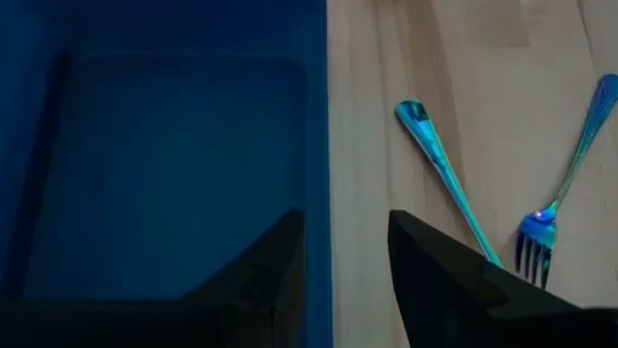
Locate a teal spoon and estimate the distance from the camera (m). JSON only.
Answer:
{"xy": [441, 170], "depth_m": 0.256}

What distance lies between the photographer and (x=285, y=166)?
0.261 m

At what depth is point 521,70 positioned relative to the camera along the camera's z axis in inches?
11.19

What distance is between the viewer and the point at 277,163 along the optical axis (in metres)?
0.261

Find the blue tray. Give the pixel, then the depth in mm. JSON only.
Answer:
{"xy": [159, 147], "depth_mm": 261}

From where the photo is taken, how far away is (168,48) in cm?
27.8

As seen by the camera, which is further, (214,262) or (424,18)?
(424,18)

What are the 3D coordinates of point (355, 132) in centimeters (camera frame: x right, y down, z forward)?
(3.2, -2.8, 26.9)

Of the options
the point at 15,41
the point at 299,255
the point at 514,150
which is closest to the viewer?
the point at 299,255

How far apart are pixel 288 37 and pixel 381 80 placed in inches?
2.83

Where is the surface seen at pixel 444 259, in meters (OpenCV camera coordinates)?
(0.026, 0.016, 0.076)

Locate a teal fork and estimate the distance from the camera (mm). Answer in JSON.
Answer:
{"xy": [569, 170], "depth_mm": 261}

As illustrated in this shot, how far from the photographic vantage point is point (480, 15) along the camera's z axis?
29.7 centimetres

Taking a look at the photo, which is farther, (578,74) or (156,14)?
(578,74)

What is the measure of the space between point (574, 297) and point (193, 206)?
9.54 inches

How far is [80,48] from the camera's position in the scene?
273mm

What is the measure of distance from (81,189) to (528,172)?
11.43 inches

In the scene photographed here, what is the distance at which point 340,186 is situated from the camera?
10.16 inches

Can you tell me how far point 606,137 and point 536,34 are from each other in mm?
91

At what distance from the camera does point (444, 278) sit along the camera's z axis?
72 mm
